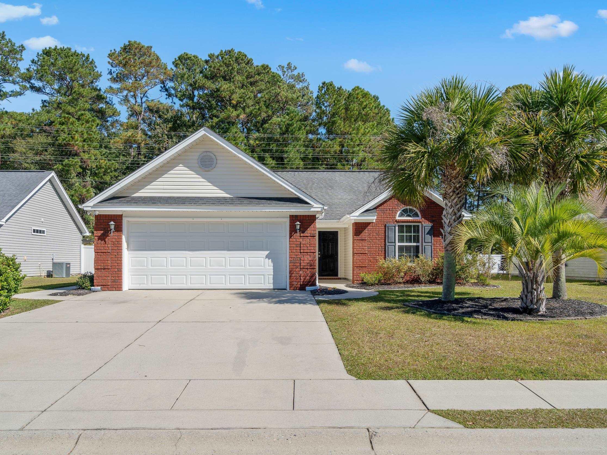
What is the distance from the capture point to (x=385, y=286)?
16.3 metres

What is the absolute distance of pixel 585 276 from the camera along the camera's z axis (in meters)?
20.6

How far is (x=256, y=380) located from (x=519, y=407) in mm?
3135

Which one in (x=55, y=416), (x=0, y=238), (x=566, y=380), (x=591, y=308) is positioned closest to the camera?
(x=55, y=416)

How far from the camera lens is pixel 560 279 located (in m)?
11.7

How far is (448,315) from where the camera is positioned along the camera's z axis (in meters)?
10.0

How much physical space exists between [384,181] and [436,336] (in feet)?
23.2

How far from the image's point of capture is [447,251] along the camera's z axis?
11.8 meters

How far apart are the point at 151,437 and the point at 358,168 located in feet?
104

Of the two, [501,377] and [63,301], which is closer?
[501,377]

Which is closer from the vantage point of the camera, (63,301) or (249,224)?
(63,301)

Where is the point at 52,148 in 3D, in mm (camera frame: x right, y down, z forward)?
(-19077, -6018, 34786)

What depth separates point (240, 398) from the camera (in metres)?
5.41

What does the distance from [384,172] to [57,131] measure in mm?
30780

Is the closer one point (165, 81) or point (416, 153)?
point (416, 153)

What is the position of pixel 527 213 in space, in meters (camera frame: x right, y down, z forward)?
(4.63, -0.30, 9.62)

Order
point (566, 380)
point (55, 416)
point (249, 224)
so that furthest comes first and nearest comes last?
point (249, 224)
point (566, 380)
point (55, 416)

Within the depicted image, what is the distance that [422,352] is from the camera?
23.5 feet

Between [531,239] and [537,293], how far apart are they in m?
1.26

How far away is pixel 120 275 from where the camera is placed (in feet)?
47.6

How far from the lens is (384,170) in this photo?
500 inches

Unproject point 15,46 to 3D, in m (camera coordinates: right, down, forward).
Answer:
(-24.44, -15.40, 38.74)

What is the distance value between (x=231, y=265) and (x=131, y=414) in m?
10.1
